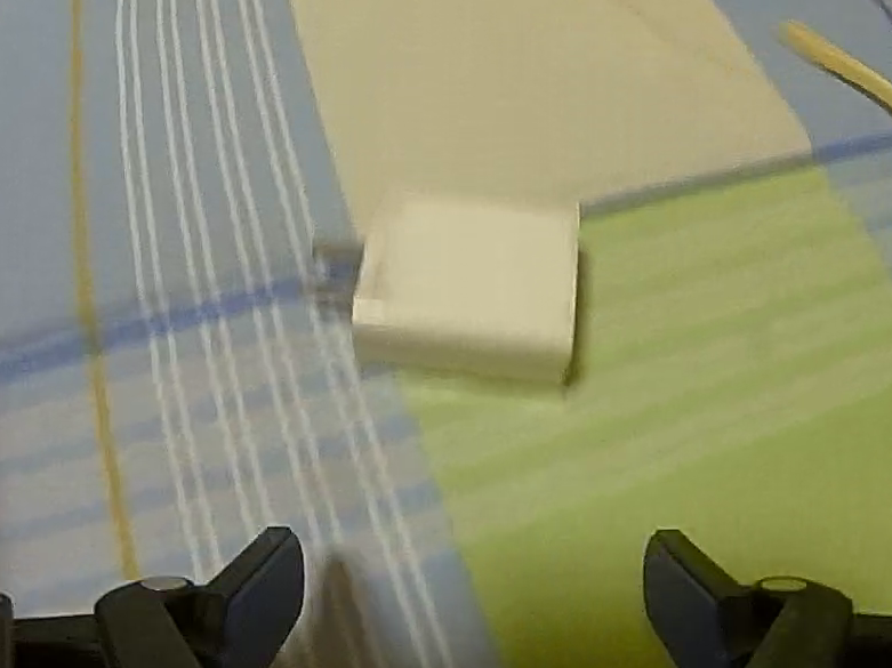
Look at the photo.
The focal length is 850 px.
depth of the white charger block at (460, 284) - 20 centimeters.
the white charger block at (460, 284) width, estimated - 5 centimeters.
